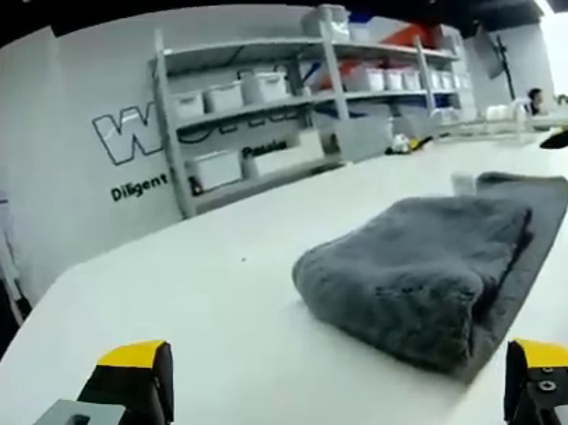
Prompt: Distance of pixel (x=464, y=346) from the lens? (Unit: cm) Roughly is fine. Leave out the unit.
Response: 13

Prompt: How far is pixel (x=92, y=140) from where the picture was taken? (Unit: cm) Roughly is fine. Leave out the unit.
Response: 213

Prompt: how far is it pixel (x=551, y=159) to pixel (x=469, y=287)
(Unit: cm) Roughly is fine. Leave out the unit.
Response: 73

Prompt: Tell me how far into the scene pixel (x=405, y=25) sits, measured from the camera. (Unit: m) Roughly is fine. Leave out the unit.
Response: 3.91

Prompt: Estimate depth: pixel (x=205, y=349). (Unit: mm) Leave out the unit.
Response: 250

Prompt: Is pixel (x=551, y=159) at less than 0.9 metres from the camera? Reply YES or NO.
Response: YES.

